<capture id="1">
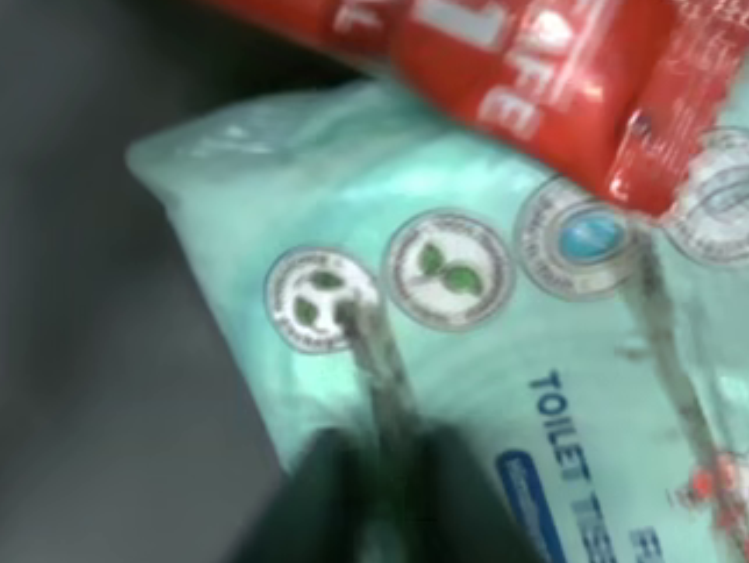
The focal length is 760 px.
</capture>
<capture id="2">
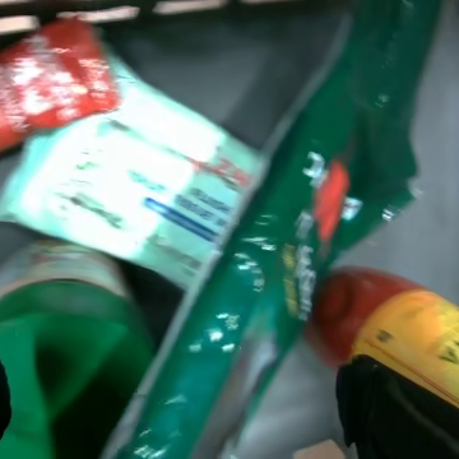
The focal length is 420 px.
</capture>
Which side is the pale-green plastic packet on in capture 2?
left

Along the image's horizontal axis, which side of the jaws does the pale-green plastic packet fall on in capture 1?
right

